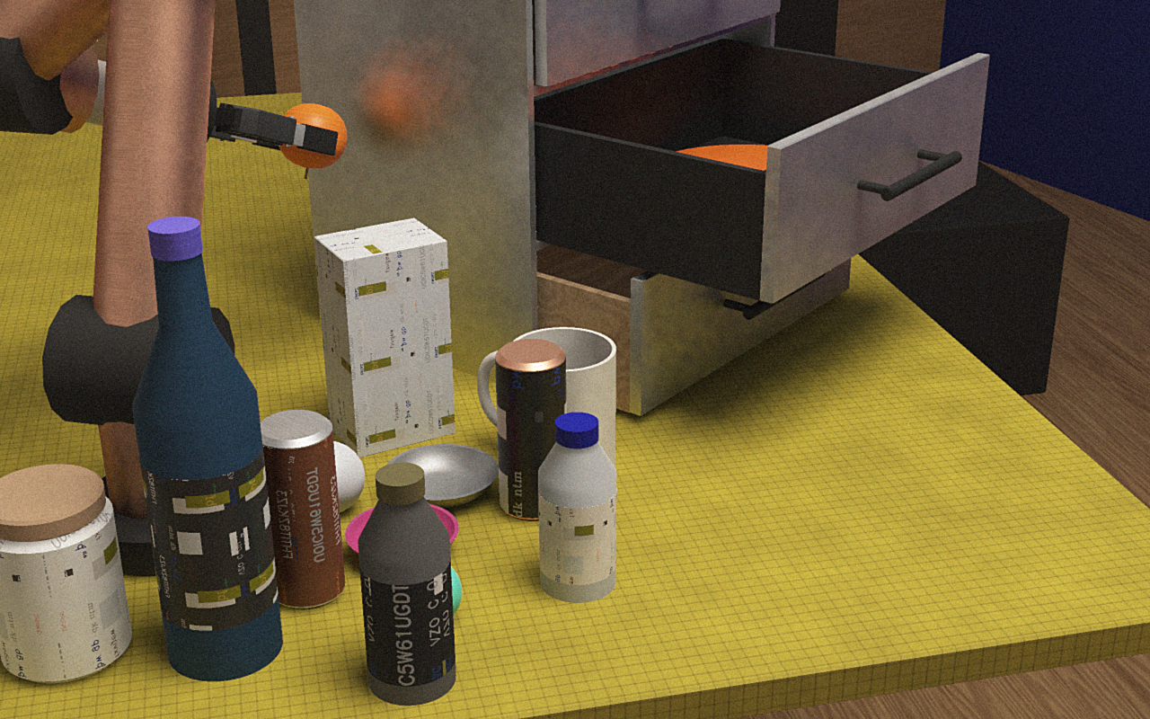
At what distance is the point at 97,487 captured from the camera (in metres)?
0.973

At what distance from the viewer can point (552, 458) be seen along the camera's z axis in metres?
1.042

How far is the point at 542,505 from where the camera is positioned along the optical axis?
3.453 ft

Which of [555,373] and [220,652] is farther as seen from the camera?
[555,373]

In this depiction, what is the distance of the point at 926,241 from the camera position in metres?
3.007

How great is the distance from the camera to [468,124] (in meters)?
1.306

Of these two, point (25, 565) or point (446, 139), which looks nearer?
point (25, 565)

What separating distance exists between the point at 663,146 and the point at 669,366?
0.287 metres

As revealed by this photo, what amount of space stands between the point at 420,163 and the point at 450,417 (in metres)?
0.237

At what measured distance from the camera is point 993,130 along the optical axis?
464.9 cm

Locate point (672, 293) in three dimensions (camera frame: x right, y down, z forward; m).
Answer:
(0.084, -0.057, 1.300)

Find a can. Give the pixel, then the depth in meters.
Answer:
[304,508], 1.025 meters

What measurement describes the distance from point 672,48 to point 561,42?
7.21 inches

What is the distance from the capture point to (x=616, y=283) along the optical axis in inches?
62.45

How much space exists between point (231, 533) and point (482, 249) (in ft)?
1.534

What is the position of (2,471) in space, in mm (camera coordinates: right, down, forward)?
(-471, 92, 1247)

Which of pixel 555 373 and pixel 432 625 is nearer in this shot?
pixel 432 625

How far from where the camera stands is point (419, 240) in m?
1.229
